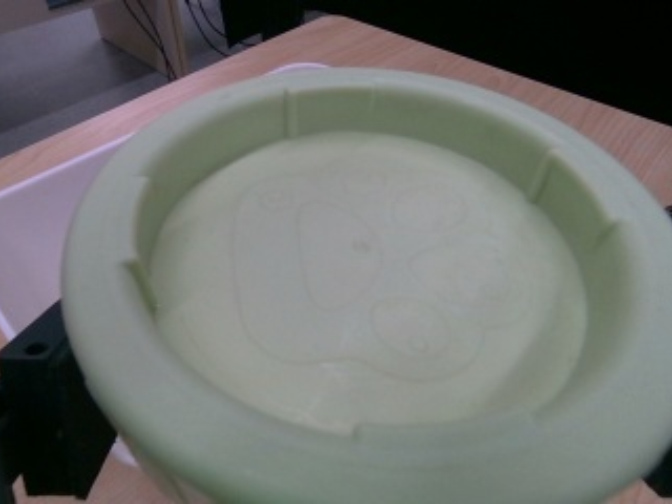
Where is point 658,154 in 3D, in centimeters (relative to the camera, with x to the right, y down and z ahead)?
(27.8, -8.5, 42.1)

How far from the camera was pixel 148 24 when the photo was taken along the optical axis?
4.767 feet

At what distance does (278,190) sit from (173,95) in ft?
1.311

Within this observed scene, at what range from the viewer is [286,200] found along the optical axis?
0.314 feet

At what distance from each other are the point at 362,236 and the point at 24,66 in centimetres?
210.0

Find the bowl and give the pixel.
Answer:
[383,284]

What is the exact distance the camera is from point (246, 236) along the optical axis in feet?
0.290

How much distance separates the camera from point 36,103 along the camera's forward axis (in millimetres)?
1481

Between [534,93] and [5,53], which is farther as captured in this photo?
[5,53]

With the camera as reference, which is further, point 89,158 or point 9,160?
point 9,160

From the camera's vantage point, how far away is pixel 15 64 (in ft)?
5.418

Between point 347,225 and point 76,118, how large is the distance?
1.665 m

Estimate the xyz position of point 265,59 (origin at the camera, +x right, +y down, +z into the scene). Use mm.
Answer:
(-79, -213, 500)

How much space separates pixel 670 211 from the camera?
0.969 ft

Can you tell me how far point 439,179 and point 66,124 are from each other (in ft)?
5.401

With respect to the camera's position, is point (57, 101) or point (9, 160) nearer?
point (9, 160)

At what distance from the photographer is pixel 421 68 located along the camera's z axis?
1.662 feet

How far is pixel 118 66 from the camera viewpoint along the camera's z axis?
1.694m
